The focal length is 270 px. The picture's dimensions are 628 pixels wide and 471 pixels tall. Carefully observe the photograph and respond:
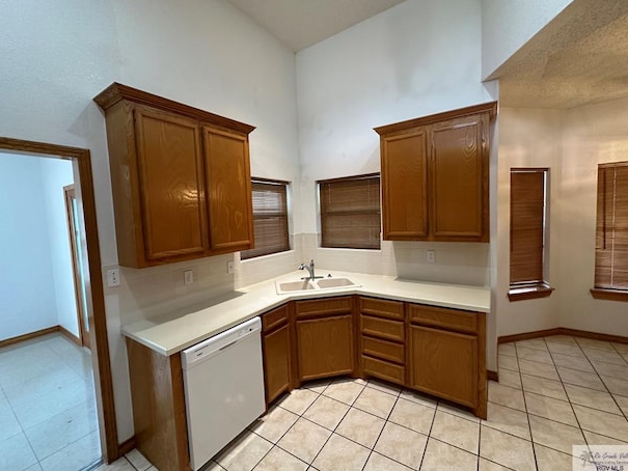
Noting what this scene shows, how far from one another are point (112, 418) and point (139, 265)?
3.54ft

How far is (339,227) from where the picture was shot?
3.27 metres

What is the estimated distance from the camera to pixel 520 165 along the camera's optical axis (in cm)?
299

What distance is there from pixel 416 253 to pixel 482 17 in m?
2.14

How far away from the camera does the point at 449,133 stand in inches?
85.9

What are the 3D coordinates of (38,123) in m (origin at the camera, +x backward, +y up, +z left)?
(-1.53, 0.64, 1.56)

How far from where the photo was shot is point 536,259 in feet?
10.6

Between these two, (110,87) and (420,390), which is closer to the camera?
(110,87)

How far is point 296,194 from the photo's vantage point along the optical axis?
3400 millimetres

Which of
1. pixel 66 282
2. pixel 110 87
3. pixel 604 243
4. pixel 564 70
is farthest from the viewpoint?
pixel 66 282

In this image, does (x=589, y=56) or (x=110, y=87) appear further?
(x=589, y=56)

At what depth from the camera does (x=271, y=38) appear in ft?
9.81

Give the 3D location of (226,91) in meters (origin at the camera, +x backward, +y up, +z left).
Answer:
(-2.54, 1.38, 0.83)

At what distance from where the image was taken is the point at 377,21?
2.76 meters

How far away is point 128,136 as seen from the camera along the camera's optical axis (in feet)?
5.23

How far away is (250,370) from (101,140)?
1869 millimetres

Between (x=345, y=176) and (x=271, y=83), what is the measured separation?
1.35 metres

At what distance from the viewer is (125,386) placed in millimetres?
1869

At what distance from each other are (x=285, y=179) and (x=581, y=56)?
9.10 feet

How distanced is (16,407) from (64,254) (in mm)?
1863

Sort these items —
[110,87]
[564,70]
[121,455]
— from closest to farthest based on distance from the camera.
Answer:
1. [110,87]
2. [121,455]
3. [564,70]

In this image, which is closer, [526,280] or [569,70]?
[569,70]

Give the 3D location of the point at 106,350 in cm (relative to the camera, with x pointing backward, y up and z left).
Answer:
(-178, -75, 136)
